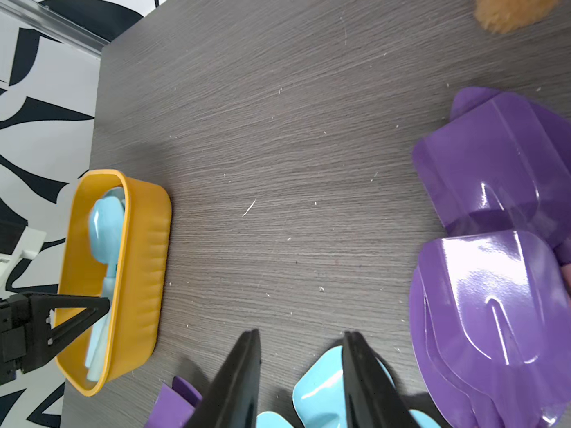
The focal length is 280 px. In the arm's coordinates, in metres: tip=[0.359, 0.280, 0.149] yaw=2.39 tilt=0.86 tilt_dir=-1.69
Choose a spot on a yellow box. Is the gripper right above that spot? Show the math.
Yellow box: pixel (136, 303)
Spot straight below the gripper: (410, 292)
Gap right in the picture ≈ -0.298 m
Gap up in the picture ≈ -0.032 m
Picture right, in the arm's axes = (cos(yaw), sin(yaw)) = (cos(2.39), sin(2.39)) = (-0.731, 0.683)
Picture up, in the arm's axes = (-sin(yaw), cos(yaw)) = (-0.683, -0.731)
Move = gap right × picture right + gap up × picture up = -0.298 × (-0.731, 0.683) + (-0.032) × (-0.683, -0.731) = (0.240, -0.180) m
Goal = tip + move = (0.359, 0.280) + (0.240, -0.180) = (0.599, 0.100) m
Length of the move = √(0.240² + (-0.180)²) = 0.300 m
Lined up (within 0.02 m)? 0.300 ≥ 0.02, so no
